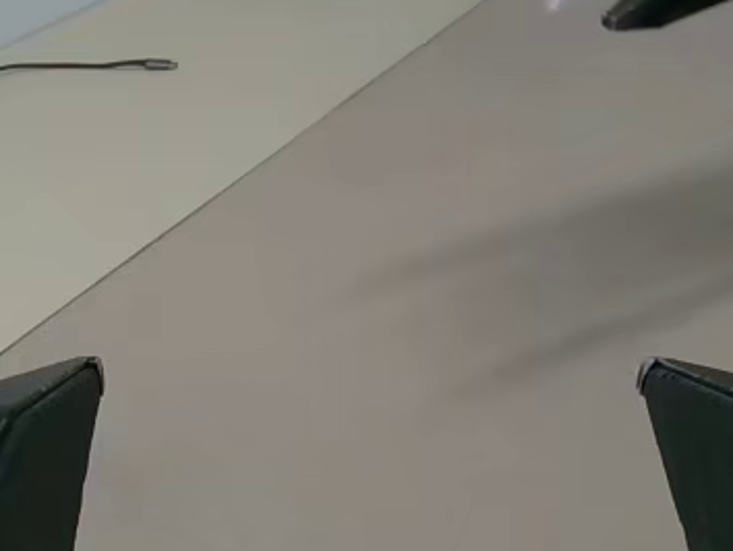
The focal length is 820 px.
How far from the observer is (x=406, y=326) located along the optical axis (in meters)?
0.387

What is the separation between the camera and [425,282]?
0.416 meters

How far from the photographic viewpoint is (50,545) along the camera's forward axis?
0.253ft

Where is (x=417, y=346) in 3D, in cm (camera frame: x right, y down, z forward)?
(2.2, 3.2, 37.3)

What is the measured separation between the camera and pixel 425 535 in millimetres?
288

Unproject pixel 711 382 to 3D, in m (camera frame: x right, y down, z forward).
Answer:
(0.038, 0.012, 0.093)

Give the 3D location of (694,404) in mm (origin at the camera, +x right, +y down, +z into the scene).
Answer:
(37, 15, 96)

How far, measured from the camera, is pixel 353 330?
1.276ft

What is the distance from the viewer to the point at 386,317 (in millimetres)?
394

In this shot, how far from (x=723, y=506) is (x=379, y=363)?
0.923 ft

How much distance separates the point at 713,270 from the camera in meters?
0.401

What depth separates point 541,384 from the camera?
34.6 centimetres

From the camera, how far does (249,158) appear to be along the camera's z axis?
565 mm
